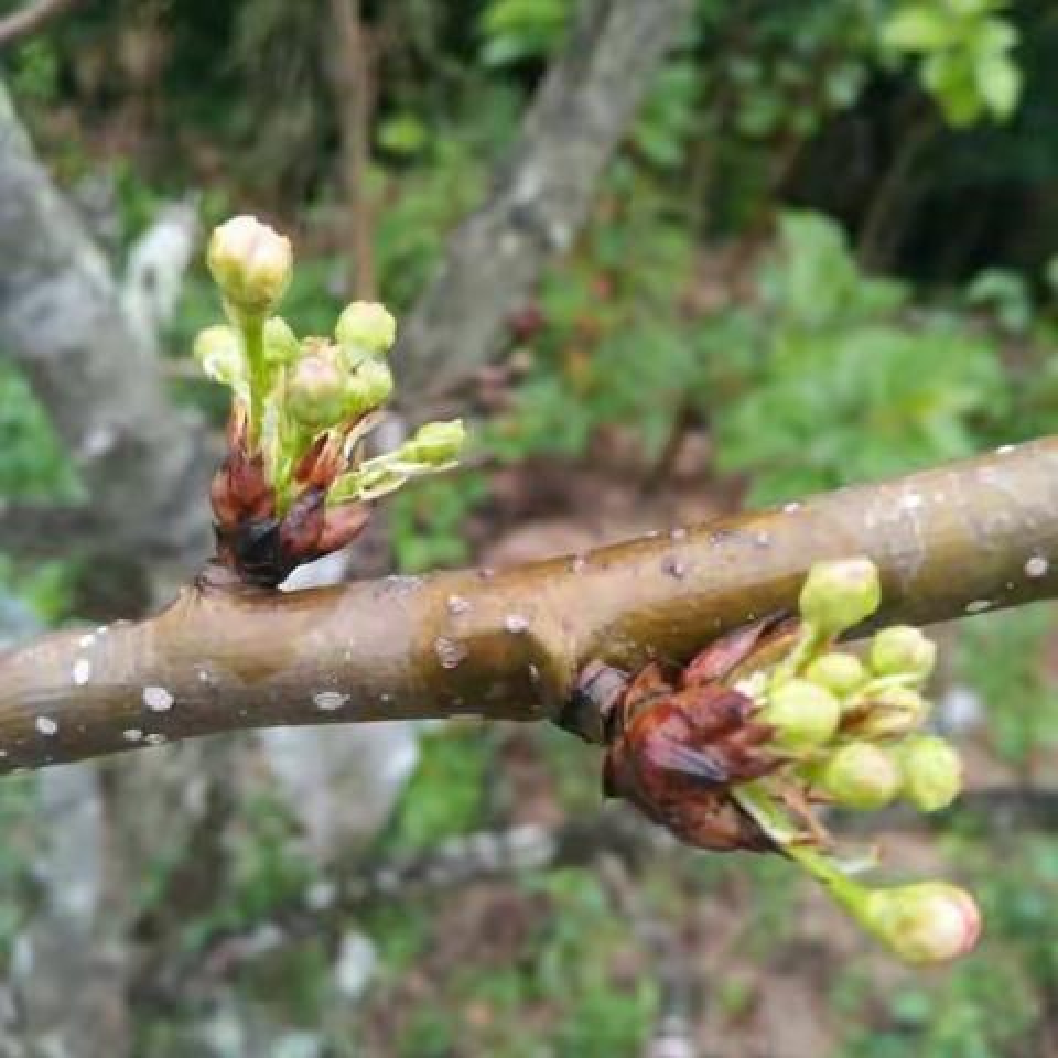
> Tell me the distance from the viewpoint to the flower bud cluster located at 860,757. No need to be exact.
It's about 165 mm away.
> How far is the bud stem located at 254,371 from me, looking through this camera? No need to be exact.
That's 179 mm.
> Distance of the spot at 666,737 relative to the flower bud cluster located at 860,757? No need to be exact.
Roughly 14 mm in a straight line.
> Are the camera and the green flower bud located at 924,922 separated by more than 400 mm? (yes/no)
no
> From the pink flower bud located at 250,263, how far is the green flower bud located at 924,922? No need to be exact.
~59 mm
